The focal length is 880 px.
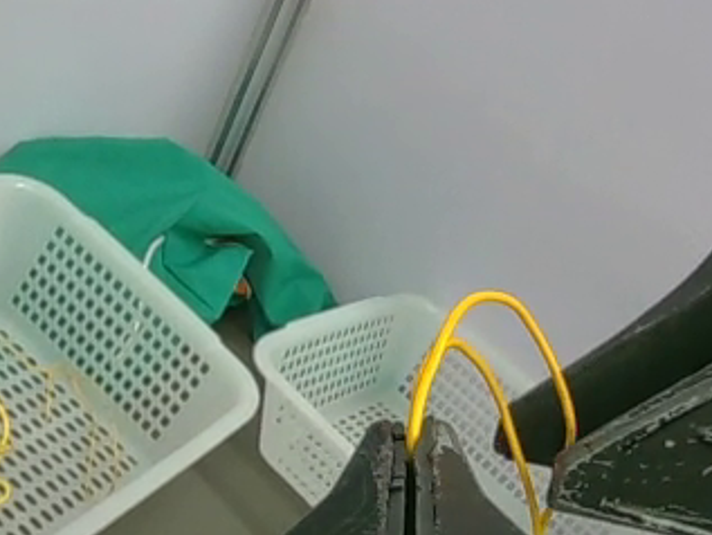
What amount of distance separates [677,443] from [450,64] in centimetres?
68.5

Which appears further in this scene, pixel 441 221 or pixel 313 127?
pixel 313 127

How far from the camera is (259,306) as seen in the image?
2.782 feet

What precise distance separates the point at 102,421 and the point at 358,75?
42.4 cm

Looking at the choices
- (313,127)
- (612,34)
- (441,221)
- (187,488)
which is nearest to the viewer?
(187,488)

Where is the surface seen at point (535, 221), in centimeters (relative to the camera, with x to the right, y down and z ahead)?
(16.7, -4.2, 80.9)

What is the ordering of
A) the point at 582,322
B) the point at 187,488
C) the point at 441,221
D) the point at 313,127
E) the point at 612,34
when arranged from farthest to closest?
the point at 313,127
the point at 441,221
the point at 582,322
the point at 612,34
the point at 187,488

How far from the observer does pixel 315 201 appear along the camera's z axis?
0.95 m

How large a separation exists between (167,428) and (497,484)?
1.109ft

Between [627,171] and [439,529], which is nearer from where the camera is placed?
[439,529]

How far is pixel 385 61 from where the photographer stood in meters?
0.87

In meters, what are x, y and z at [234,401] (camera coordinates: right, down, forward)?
(-0.087, 0.098, 0.640)

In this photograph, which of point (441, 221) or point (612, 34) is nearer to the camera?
point (612, 34)

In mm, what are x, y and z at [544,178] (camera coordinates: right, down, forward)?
(172, -80, 796)

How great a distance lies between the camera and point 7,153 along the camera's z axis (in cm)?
78.7

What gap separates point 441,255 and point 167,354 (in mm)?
316

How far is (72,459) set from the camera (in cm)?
63.6

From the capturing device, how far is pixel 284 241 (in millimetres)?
837

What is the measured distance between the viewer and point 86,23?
2.532 ft

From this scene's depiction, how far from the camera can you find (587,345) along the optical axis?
2.614 feet

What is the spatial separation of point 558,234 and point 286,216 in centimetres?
31.5

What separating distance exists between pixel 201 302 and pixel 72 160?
0.17 meters

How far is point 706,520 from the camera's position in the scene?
0.624ft
